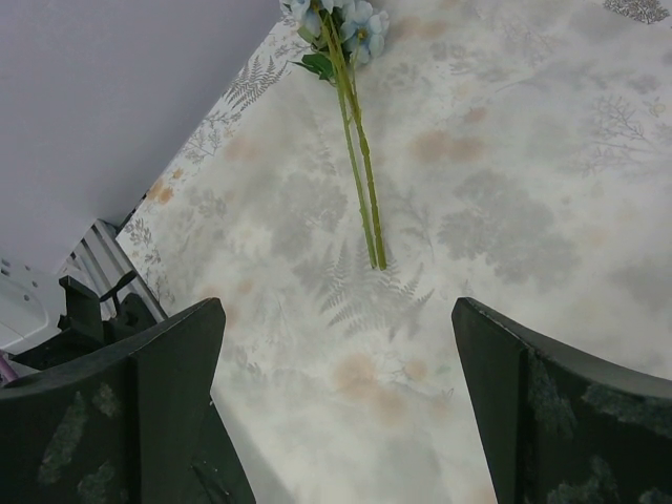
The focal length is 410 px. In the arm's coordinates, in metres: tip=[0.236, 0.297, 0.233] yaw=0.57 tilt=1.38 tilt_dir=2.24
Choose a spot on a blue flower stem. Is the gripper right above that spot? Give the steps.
Blue flower stem: at (341, 78)
Where the gripper would land: (475, 393)
Error right in the image ≈ -0.090 m
Error up in the image ≈ 0.366 m
Image right, in the arm's axes = (cos(yaw), sin(yaw)) = (cos(0.57), sin(0.57)) = (0.842, 0.540)
Image up, in the arm's axes = (-sin(yaw), cos(yaw)) = (-0.540, 0.842)
Move = error right × image right + error up × image up = -0.090 × (0.842, 0.540) + 0.366 × (-0.540, 0.842) = (-0.273, 0.260) m
Goal = tip + move = (0.236, 0.297) + (-0.273, 0.260) = (-0.037, 0.557) m
Length of the move = √((-0.273)² + 0.260²) = 0.377 m
Lined up (within 0.02 m)? 0.377 ≥ 0.02, so no
